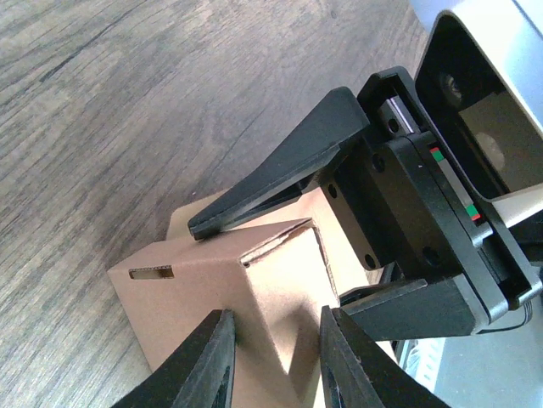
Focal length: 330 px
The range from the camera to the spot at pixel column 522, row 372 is 0.504 m.
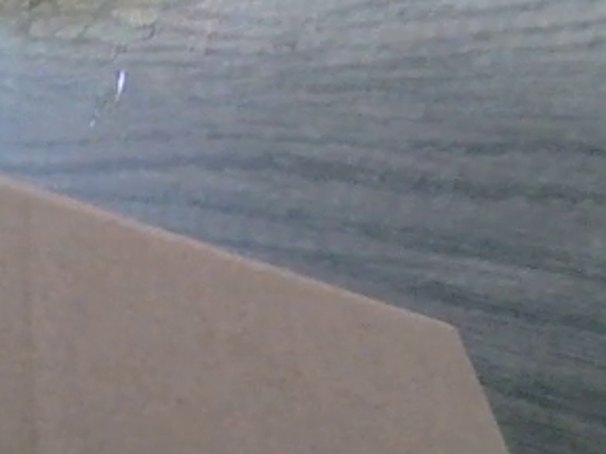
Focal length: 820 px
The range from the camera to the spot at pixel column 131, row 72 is 0.282 m.
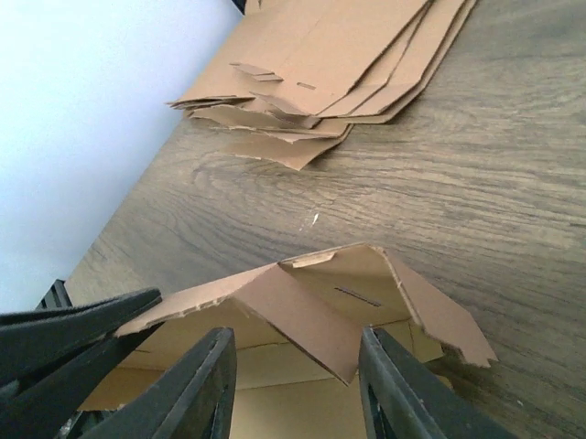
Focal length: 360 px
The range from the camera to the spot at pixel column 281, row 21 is 0.619 m.
